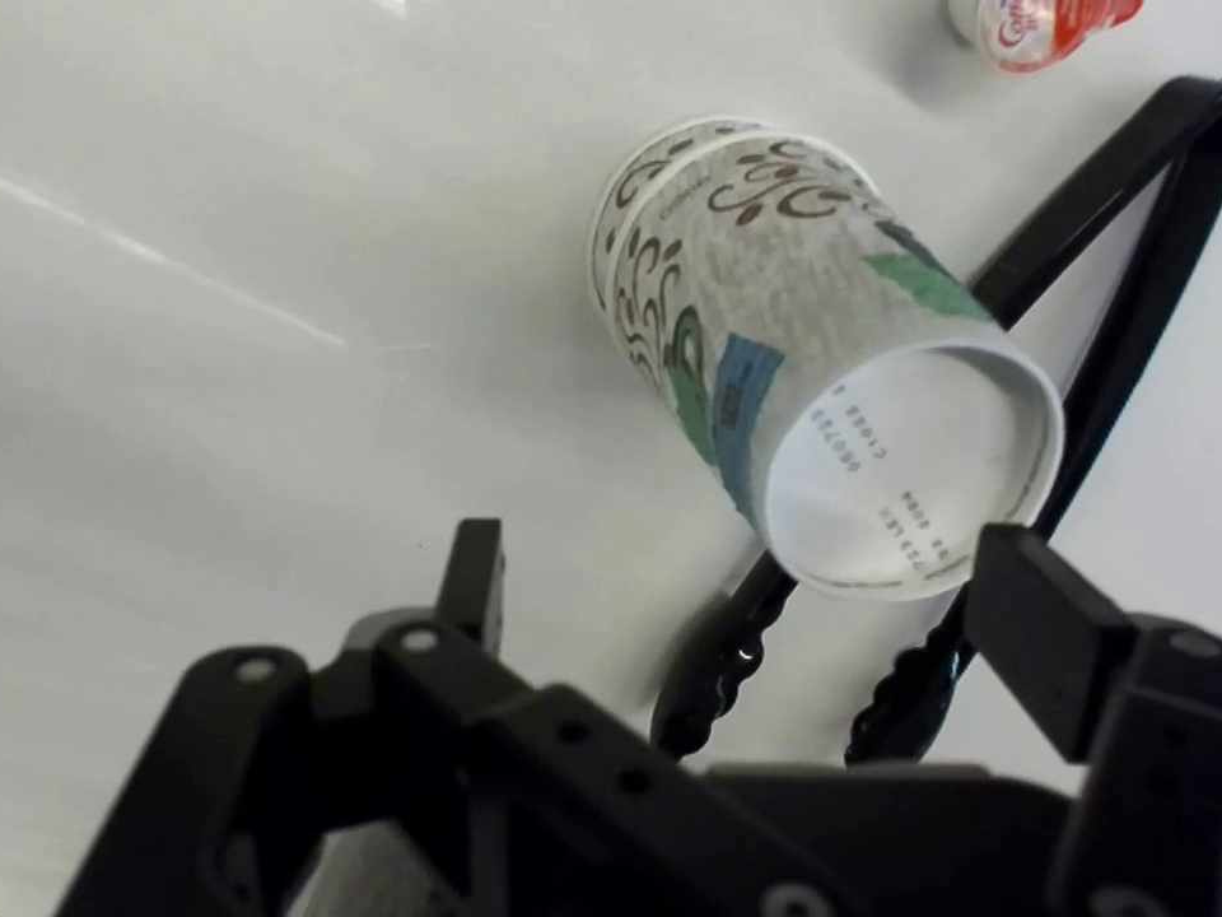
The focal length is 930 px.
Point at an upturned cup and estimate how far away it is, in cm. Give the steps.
Pixel: (833, 326)
Endpoints: (702, 456), (928, 251)
Size in the image = √((928 - 702)² + (456 - 251)²) = 305 px
Physical size ≈ 6.5 cm
Depth = focal length · physical size / size in the image = 930 · 6.5 / 305 = 19.8 cm
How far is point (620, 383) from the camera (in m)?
0.327
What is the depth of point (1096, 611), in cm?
12.7
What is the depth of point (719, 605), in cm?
38.2
